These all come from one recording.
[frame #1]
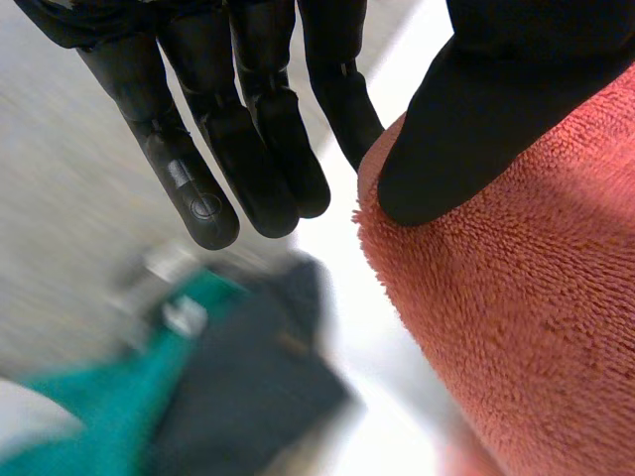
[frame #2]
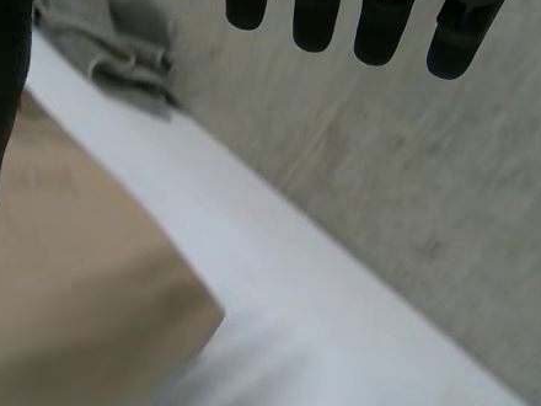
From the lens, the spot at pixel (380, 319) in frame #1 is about 32.4 cm away.
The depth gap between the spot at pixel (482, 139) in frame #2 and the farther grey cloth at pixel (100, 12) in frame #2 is 12.1 cm.
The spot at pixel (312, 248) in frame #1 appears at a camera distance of 49.7 cm.
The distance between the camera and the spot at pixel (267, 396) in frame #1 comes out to 28.2 cm.
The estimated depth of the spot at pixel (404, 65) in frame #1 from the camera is 58.9 cm.
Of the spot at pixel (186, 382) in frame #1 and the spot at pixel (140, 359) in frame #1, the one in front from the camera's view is the spot at pixel (186, 382) in frame #1.
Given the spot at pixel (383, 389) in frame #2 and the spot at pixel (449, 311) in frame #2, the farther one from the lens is the spot at pixel (449, 311) in frame #2.
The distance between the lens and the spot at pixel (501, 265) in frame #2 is 58.1 cm.
